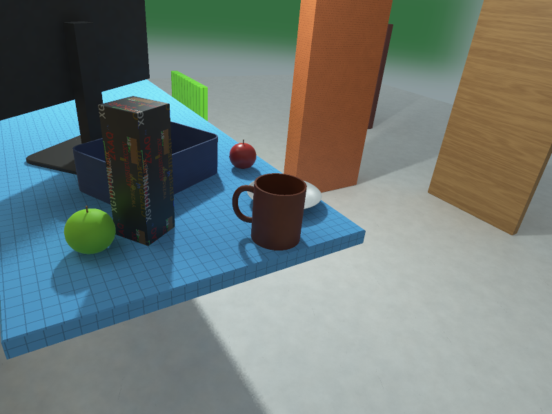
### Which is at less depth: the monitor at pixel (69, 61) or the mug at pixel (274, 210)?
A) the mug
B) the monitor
A

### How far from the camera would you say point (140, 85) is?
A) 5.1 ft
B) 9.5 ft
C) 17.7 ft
A

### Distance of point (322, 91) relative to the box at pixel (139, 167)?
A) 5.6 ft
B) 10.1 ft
A

